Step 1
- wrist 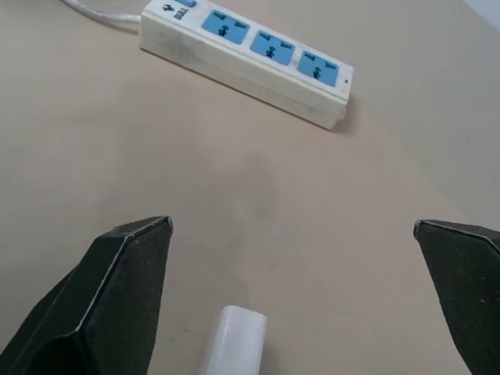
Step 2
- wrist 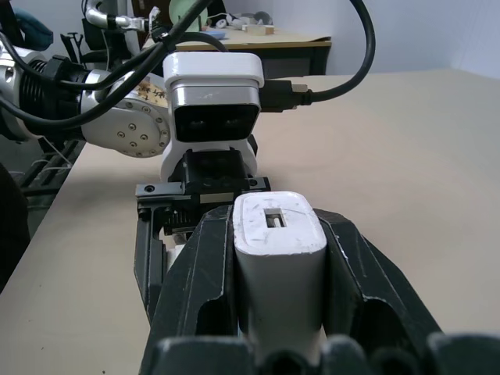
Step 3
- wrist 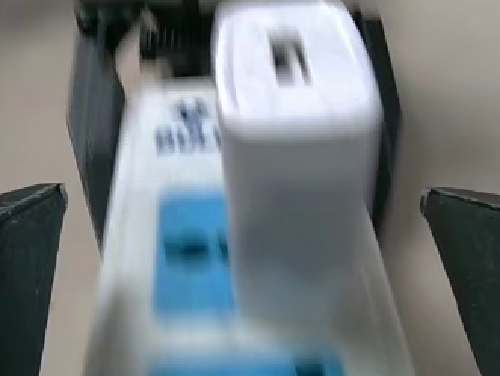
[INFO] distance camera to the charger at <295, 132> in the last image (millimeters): 86
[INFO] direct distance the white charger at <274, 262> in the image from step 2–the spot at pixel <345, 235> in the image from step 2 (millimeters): 19
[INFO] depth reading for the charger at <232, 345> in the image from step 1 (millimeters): 160
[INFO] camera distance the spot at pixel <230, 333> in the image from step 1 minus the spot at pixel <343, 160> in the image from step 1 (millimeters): -134
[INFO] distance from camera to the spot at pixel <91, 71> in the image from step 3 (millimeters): 165
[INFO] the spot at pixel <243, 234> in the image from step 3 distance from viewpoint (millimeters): 99
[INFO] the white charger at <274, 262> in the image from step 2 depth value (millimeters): 66
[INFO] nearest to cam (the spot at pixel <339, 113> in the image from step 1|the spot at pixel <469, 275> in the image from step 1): spot at pixel <469, 275> in the image from step 1
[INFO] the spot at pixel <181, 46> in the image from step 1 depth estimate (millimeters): 283
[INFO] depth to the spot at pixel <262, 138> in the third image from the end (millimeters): 284
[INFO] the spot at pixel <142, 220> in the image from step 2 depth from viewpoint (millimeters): 169
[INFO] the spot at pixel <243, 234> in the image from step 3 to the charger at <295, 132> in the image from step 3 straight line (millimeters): 22
